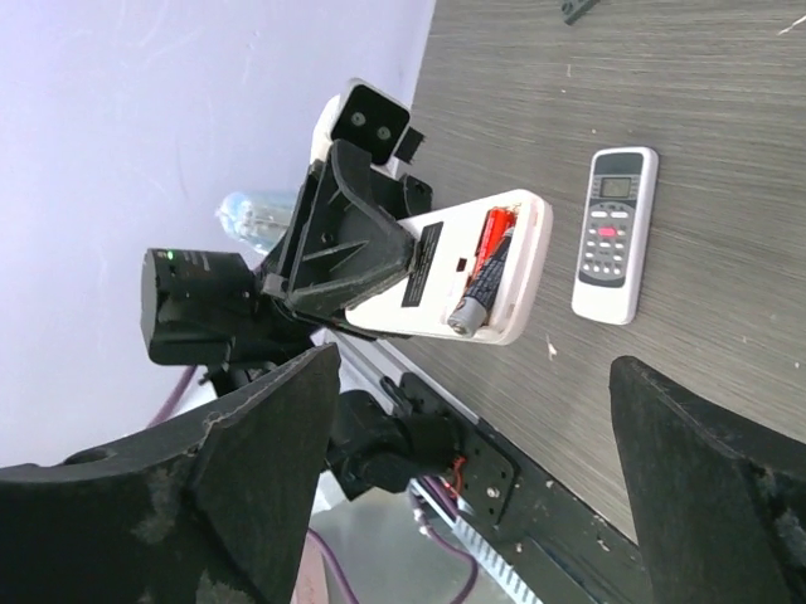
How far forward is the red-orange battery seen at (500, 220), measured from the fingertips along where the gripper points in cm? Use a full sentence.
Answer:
Along where the gripper points, the separation between its tips and the red-orange battery seen at (500, 220) is 6.3 cm.
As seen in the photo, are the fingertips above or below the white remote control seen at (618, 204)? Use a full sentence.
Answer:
The fingertips appear below the white remote control seen at (618, 204) in the photo.
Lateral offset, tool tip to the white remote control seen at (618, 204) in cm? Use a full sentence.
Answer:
Relative to the jaws, the side-to-side position of the white remote control seen at (618, 204) is 10.5 cm right.
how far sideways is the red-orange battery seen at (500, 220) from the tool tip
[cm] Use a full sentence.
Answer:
The left-right offset of the red-orange battery seen at (500, 220) with respect to the end effector is 0.9 cm right.
